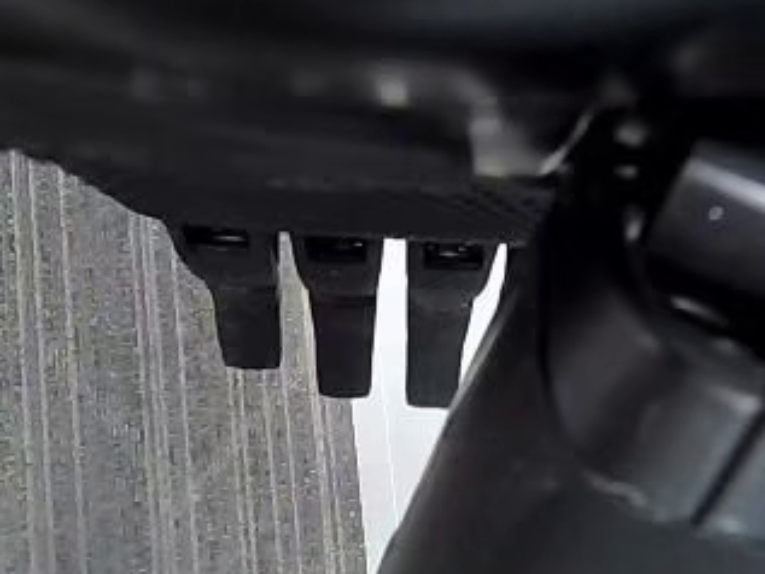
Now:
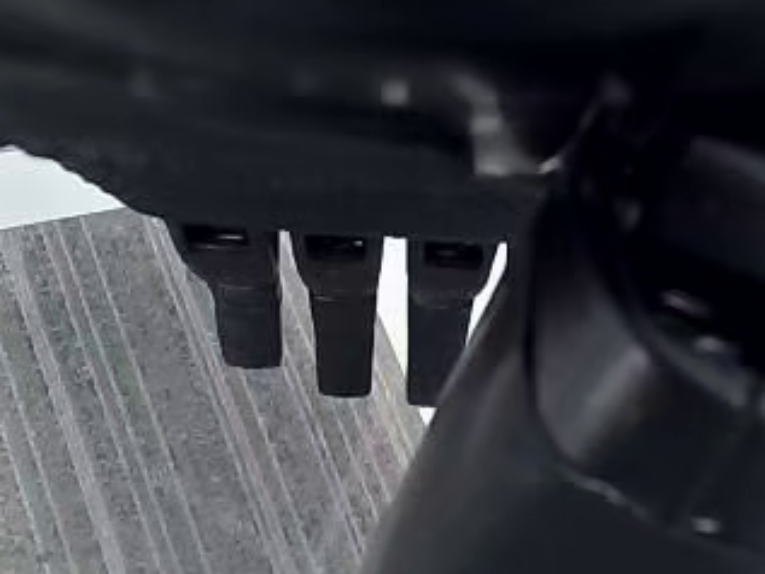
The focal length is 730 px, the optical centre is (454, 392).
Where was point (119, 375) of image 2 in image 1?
[44, 239]
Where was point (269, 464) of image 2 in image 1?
[175, 376]
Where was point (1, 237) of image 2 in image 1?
out of view
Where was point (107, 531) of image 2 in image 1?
out of view
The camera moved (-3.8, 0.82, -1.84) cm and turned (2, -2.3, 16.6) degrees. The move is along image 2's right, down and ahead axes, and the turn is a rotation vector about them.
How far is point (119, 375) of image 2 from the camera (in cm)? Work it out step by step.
In image 1: (44, 239)
Lens distortion: small
With the camera's turn undone = (44, 239) rotated by (-2, 2.3, -16.6) degrees = (61, 384)
Shift in x = 61 - 119 = -58 px
Pixels from centre = 61 - 454 = -393 px
Depth = (focal length · move right - pixels from centre · move ahead) / shift = (730 · (-3.8) - (-393) · (-1.84)) / (-58) = (-2774 - 723.12) / (-58) = -3497.12 / (-58) = 60.3 cm
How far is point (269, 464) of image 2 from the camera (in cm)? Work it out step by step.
In image 1: (175, 376)
Lens distortion: small
With the camera's turn undone = (175, 376) rotated by (-2, 2.3, -16.6) degrees = (218, 476)
Shift in x = 218 - 269 = -51 px
Pixels from centre = 218 - 454 = -236 px
Depth = (focal length · move right - pixels from centre · move ahead) / shift = (730 · (-3.8) - (-236) · (-1.84)) / (-51) = (-2774 - 434.24) / (-51) = -3208.24 / (-51) = 62.9 cm
